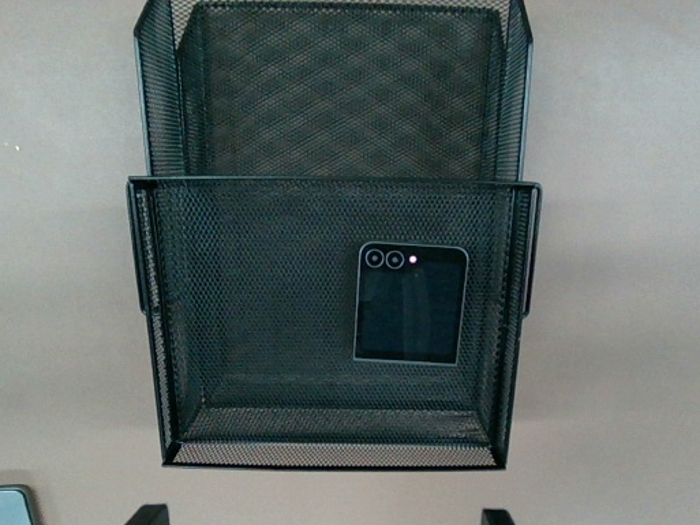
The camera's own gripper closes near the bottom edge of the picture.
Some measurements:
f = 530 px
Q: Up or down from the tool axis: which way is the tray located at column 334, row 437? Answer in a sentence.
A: In the tool frame, pointing straight at the tray located at column 334, row 437 requires the gripper to move down.
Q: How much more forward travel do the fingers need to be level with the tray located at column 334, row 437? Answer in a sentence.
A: The approach-axis offset between the TCP and the tray located at column 334, row 437 is 241 mm.
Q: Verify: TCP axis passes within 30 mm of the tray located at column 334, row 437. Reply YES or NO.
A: NO
